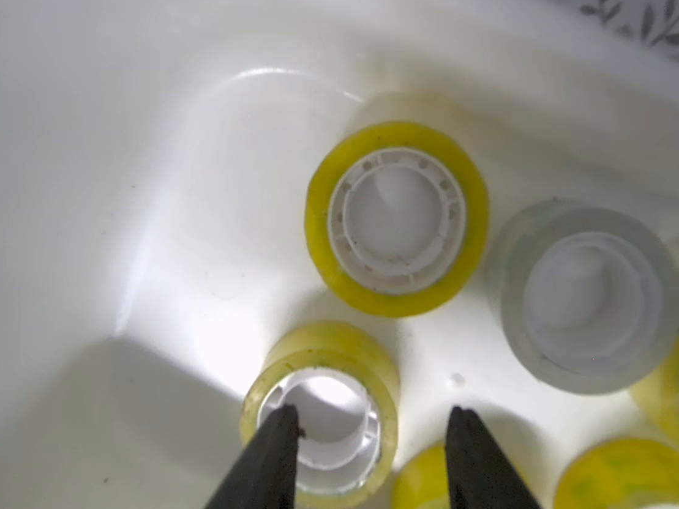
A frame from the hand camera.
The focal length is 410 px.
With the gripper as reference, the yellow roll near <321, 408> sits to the left.
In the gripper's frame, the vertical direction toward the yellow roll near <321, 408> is down.
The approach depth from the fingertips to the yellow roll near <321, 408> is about 2.6 centimeters.
